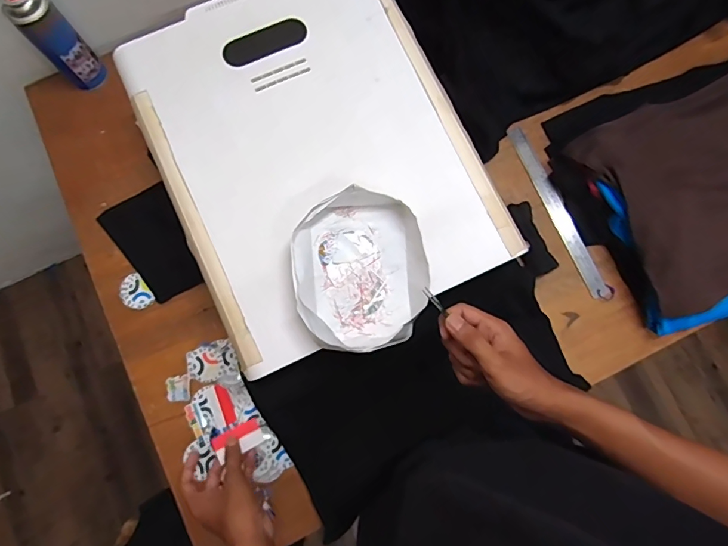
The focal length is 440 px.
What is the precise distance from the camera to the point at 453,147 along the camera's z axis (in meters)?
0.604

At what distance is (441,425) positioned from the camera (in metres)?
0.710

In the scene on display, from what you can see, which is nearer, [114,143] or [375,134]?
[375,134]

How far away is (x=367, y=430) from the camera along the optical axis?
713mm

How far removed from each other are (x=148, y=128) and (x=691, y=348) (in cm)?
167.6

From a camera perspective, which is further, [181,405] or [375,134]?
[181,405]

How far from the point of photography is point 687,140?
714mm

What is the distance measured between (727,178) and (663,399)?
1028mm

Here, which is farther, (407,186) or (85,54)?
(85,54)

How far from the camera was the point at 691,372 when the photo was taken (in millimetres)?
1465

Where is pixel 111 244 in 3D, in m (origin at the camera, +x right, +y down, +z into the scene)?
(-0.424, -0.048, 0.746)

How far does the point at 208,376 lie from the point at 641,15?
2.949 feet

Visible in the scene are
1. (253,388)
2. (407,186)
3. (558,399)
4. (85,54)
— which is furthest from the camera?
(85,54)

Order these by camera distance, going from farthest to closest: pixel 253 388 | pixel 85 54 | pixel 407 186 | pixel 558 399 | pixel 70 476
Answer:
pixel 70 476
pixel 85 54
pixel 253 388
pixel 407 186
pixel 558 399

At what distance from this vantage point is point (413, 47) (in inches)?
24.85

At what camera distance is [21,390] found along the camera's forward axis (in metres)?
1.469

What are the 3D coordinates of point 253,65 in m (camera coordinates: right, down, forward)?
(-0.154, -0.291, 0.619)

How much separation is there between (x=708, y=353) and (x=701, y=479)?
4.511ft

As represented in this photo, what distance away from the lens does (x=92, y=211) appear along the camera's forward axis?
75.9 cm

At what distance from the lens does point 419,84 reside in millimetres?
615

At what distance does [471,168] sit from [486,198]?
0.047m

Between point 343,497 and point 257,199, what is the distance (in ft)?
1.513

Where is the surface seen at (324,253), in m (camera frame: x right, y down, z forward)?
(-0.050, -0.025, 0.567)
